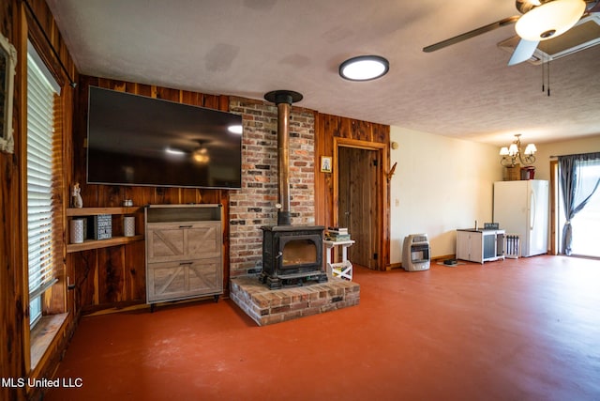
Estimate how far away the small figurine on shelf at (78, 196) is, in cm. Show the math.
Endpoints: (75, 182), (78, 208)
Actual size ≈ 22.6 cm
Size in the image = √((78 - 75)² + (208 - 182)²) = 26 px
Focal length ≈ 290 px
Distance = focal length × actual size / size in the image = 290 × 22.6 / 26 = 252.1 cm
